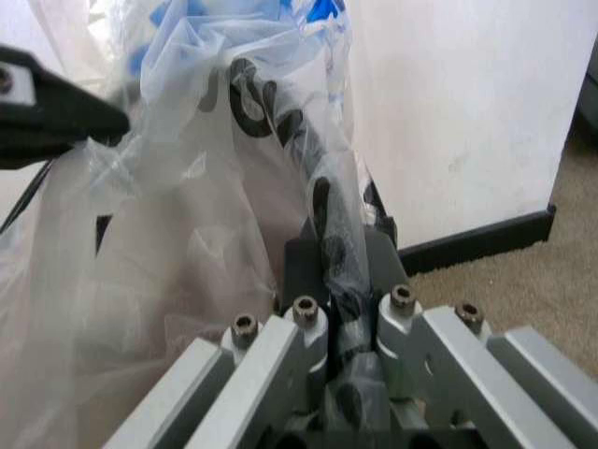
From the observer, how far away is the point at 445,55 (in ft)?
1.28

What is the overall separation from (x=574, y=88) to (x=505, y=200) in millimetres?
145

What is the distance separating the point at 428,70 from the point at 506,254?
12.23 inches

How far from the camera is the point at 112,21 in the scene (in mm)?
308

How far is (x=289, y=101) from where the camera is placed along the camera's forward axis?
0.339 feet

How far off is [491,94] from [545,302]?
259 mm

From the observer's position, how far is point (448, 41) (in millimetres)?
383

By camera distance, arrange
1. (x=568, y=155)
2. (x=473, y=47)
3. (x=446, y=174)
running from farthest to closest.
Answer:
(x=568, y=155) → (x=446, y=174) → (x=473, y=47)

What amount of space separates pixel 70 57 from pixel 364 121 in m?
0.35

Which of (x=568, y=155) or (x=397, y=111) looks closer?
(x=397, y=111)

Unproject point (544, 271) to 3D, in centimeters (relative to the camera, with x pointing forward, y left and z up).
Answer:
(50.0, -41.5, -5.8)

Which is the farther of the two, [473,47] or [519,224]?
[519,224]

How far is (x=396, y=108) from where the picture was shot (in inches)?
16.22

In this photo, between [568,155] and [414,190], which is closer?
[414,190]

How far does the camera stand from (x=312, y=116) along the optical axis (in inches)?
4.01

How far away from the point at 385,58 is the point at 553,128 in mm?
288

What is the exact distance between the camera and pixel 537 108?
0.43 metres

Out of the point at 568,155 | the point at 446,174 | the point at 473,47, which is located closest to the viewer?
the point at 473,47

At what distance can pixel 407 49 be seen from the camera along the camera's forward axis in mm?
381

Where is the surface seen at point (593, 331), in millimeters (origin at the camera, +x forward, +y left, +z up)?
(422, -419, -112)

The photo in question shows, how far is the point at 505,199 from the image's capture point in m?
0.50

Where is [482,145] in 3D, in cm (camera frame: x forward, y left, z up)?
(45.2, -28.0, 9.0)

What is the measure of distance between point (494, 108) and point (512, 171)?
0.326ft
